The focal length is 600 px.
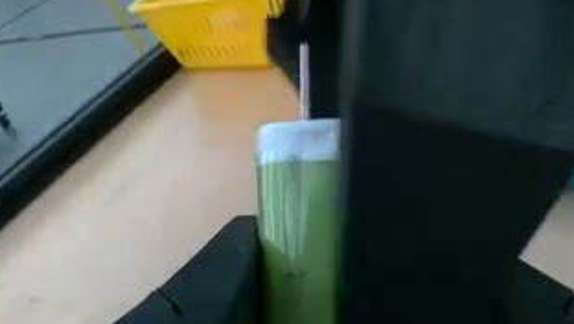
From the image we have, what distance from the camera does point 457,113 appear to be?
0.212 feet

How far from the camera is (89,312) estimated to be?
9.83 inches

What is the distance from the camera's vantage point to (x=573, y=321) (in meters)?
0.07

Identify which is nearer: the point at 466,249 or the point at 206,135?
the point at 466,249

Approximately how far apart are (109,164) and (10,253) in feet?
0.24

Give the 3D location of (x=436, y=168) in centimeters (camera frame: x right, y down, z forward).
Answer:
(1.7, 0.1, 6.7)

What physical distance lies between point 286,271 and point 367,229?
0.082 feet

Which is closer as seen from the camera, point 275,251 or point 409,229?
point 409,229

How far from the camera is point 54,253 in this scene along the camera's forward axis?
0.29 metres

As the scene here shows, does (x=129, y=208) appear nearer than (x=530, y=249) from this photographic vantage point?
No

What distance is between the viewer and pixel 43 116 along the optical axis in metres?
2.81

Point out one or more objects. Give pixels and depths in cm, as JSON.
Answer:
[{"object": "small green roll", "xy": [298, 231], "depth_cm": 9.1}]

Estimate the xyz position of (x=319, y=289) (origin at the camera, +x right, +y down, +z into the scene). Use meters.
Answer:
(0.005, 0.019, 0.091)

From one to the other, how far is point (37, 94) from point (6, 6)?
2.33 m

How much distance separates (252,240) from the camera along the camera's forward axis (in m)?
0.10

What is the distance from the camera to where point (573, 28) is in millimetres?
60

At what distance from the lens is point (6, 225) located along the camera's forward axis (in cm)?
33.5
